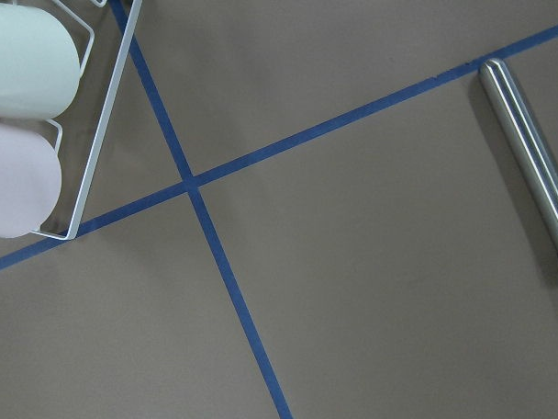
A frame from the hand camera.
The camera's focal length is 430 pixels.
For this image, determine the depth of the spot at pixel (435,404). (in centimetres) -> 36.6
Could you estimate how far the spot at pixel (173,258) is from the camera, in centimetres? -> 37.0
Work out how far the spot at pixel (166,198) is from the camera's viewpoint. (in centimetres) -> 37.2
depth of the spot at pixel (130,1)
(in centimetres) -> 37.6
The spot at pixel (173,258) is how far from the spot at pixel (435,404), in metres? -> 0.258
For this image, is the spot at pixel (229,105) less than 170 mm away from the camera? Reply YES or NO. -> NO
